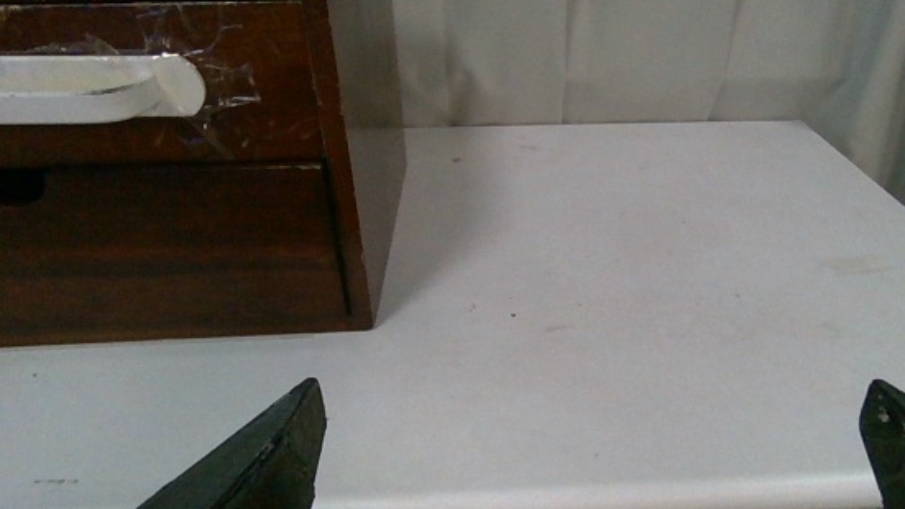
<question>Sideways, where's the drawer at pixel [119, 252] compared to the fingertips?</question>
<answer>Left: 23.4 centimetres.</answer>
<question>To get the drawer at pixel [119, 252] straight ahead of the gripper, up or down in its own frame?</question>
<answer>Down.</answer>
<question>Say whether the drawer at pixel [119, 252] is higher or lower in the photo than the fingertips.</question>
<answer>Higher.</answer>
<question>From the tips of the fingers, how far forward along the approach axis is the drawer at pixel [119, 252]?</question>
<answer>23.4 centimetres.</answer>
